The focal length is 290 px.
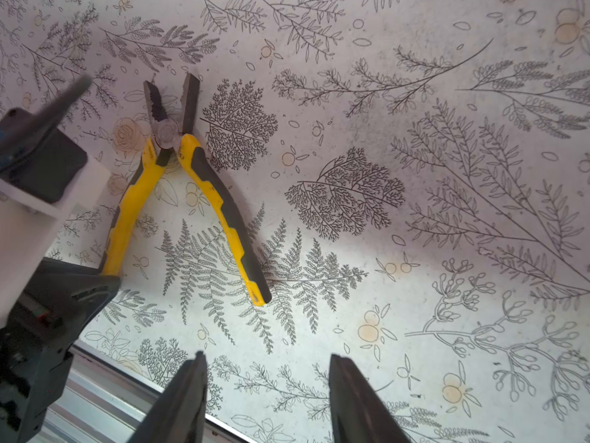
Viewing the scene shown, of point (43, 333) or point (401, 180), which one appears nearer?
point (43, 333)

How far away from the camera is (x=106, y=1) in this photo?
220 mm

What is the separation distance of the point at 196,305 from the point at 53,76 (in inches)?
9.05

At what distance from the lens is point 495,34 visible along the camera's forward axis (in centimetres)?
17.7

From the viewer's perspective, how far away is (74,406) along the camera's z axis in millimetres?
244

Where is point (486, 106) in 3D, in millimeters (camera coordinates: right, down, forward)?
(110, -63, 180)

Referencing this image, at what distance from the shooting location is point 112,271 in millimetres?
215

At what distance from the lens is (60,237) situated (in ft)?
0.801

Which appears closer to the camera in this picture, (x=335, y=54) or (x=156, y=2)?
(x=335, y=54)

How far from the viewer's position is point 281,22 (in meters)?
0.197

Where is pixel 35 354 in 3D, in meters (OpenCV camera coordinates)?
(-0.127, 0.061, 0.130)

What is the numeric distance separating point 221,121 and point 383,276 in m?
0.153

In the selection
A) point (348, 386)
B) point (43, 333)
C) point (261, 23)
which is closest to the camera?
point (348, 386)

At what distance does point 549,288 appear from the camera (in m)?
0.182

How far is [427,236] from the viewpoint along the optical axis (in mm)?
191

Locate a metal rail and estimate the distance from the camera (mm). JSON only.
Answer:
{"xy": [126, 389], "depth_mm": 237}

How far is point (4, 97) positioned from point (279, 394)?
1.164 feet

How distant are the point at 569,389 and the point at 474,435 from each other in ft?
0.187
